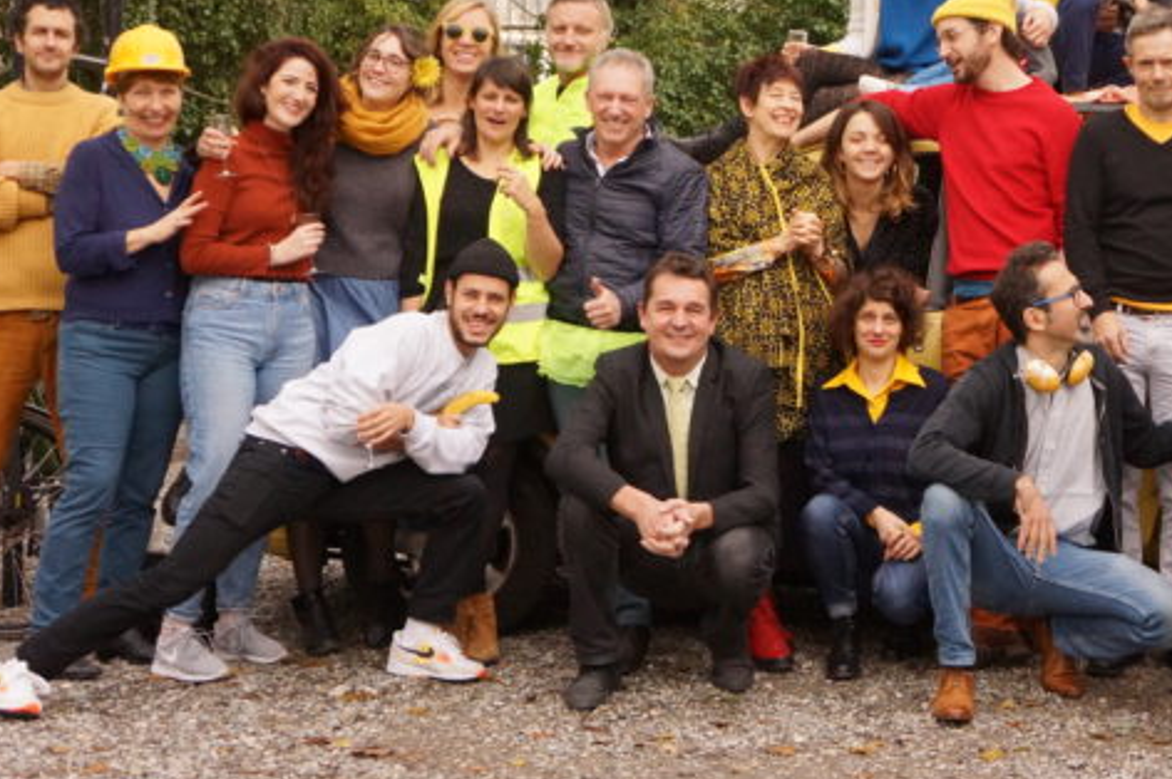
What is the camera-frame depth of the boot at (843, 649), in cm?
682.0
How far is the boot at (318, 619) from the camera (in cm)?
695.0
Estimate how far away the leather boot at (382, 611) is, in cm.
712.0
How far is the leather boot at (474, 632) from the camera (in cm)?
697.0
